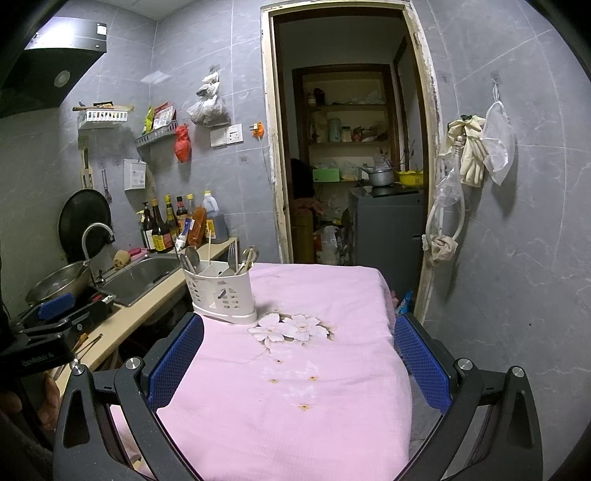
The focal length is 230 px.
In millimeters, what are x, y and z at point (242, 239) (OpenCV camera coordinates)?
(-271, -51, 1108)

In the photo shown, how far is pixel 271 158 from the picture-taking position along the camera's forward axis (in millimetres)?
942

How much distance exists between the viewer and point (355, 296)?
57.1 cm

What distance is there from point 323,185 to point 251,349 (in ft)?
6.40

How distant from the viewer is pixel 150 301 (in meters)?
0.58

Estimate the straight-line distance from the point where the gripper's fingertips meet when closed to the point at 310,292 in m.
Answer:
0.48

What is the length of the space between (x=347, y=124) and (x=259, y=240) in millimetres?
1622

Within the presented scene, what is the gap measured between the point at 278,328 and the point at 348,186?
1.89m

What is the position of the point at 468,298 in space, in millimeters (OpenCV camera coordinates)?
(706, 202, 725)

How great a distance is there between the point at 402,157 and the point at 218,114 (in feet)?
5.47

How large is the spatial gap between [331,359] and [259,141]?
35.20 inches

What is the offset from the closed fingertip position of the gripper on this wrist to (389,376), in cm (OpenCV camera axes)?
(15.6, 17.7, 18.8)

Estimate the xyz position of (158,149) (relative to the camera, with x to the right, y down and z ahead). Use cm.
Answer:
(-78.1, -56.4, 101.6)

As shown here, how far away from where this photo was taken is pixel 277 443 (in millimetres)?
225

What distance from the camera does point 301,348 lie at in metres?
0.41

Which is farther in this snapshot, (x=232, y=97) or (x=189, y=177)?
(x=189, y=177)

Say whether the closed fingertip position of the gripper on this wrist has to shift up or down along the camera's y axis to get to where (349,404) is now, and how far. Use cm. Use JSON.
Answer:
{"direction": "down", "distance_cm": 19.8}

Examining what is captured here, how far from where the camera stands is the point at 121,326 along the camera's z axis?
17.98 inches

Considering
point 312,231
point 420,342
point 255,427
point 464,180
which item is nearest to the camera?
point 420,342

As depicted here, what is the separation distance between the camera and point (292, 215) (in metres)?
1.17

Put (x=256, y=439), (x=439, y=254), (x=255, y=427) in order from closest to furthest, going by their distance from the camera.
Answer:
(x=256, y=439)
(x=255, y=427)
(x=439, y=254)

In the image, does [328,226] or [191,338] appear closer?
[191,338]

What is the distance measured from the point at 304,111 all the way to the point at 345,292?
76.51 inches

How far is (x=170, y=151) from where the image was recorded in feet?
3.31

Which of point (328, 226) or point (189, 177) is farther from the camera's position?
point (328, 226)

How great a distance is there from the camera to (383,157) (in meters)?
1.98

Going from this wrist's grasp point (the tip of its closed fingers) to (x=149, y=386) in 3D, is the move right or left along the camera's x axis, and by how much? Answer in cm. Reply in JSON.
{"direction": "left", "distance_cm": 5.5}
